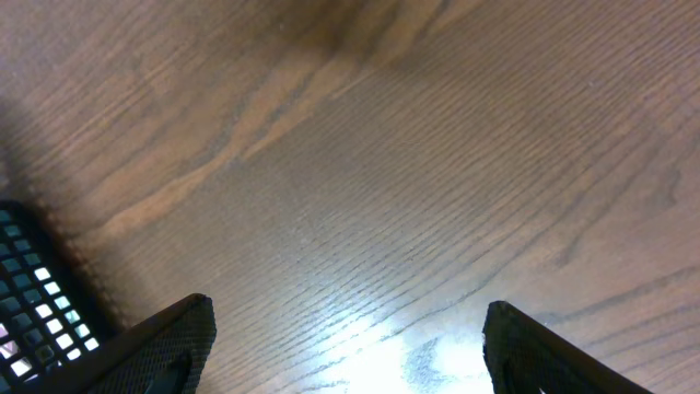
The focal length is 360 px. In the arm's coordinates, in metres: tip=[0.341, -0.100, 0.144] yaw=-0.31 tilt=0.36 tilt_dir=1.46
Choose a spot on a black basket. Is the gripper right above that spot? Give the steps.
Black basket: pixel (55, 324)
Going straight down, the gripper lands at: (364, 228)
Gap right in the picture ≈ -0.204 m
Gap up in the picture ≈ -0.063 m
Picture right, in the arm's axes = (cos(yaw), sin(yaw)) = (cos(-0.31), sin(-0.31)) = (0.952, -0.305)
Picture up, in the arm's axes = (-sin(yaw), cos(yaw)) = (0.305, 0.952)
Move = gap right × picture right + gap up × picture up = -0.204 × (0.952, -0.305) + (-0.063) × (0.305, 0.952) = (-0.213, 0.002) m
Goal = tip + move = (0.341, -0.100) + (-0.213, 0.002) = (0.128, -0.098) m
Length of the move = √((-0.213)² + 0.002²) = 0.213 m
Lined up (within 0.02 m)? 0.213 ≥ 0.02, so no
